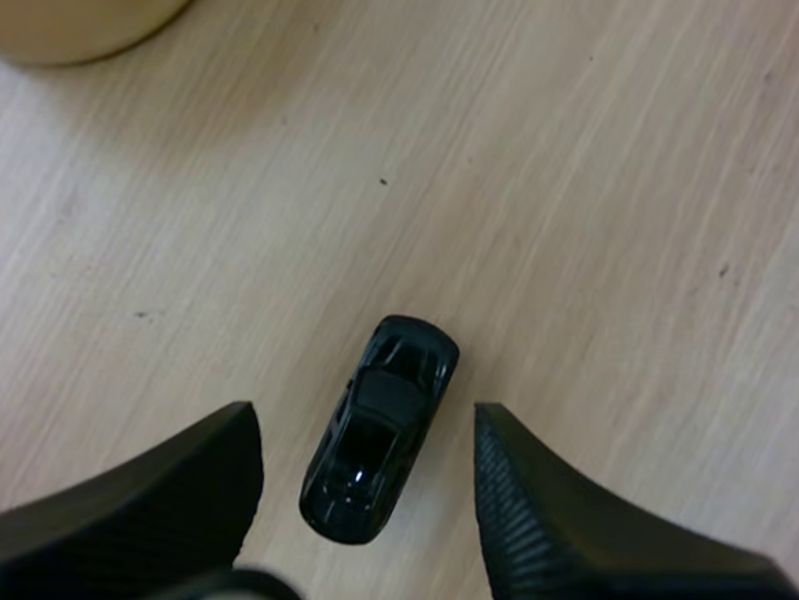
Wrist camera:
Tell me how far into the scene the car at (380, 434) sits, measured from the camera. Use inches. 5.9 in
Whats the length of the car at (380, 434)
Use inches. 2.6 in
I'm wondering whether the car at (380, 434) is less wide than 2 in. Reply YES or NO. YES
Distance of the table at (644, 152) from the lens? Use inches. 6.7 in
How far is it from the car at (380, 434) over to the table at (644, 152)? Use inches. 4.7 in
